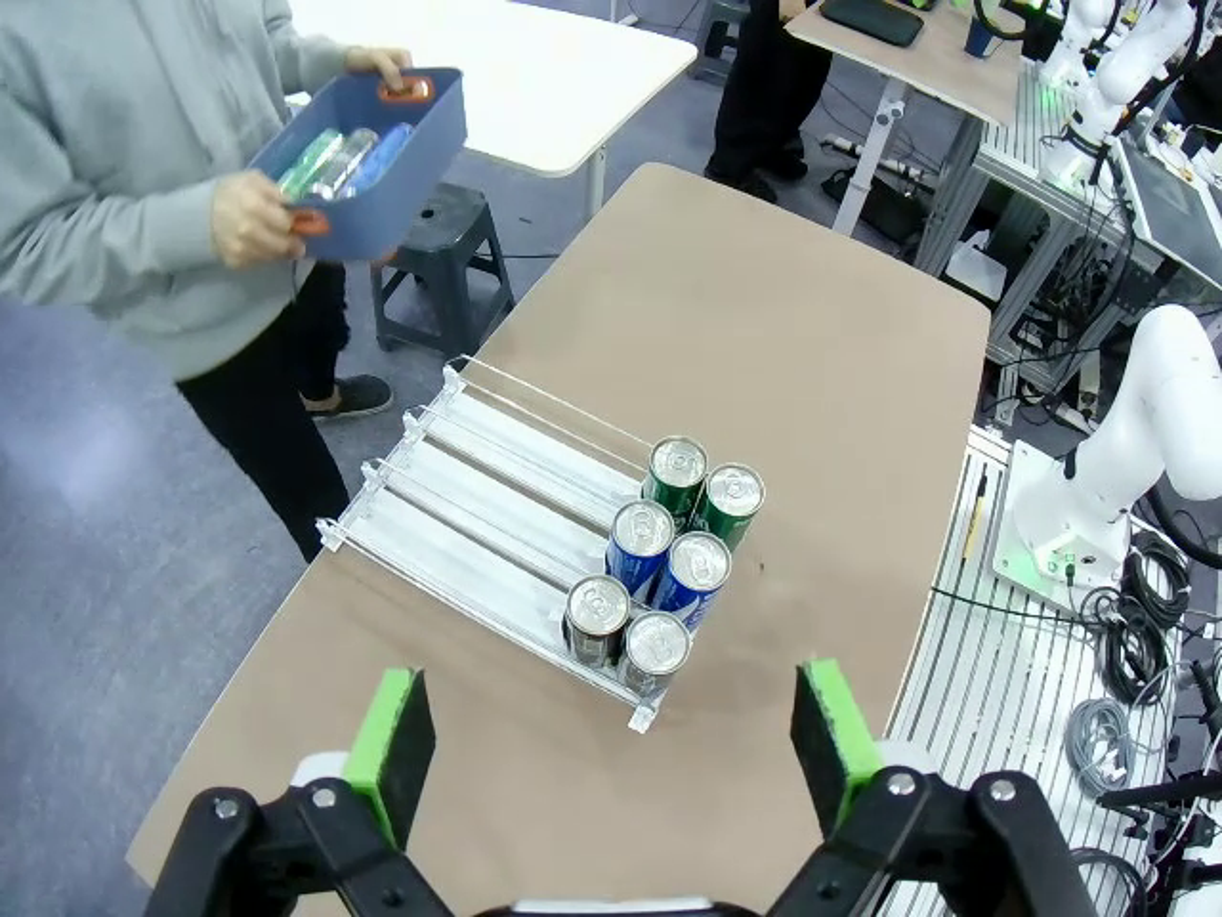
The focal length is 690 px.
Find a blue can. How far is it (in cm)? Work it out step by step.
Location: (642, 530)
Opposite edges: (611, 539), (664, 558)
Size in the image = √((664 - 611)² + (558 - 539)²) = 56 px
Actual size ≈ 4.6 cm
Distance from the camera = focal length × actual size / size in the image = 690 × 4.6 / 56 = 56.7 cm
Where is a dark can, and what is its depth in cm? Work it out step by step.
Location: (732, 497)
Opposite edges: (705, 490), (753, 516)
Size in the image = √((753 - 705)² + (516 - 490)²) = 55 px
Actual size ≈ 4.8 cm
Distance from the camera = focal length × actual size / size in the image = 690 × 4.8 / 55 = 60.2 cm
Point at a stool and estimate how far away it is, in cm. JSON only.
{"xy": [451, 230], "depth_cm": 160.9}
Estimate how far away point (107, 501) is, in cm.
160.4
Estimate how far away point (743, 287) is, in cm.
90.6
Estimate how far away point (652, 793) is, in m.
0.583
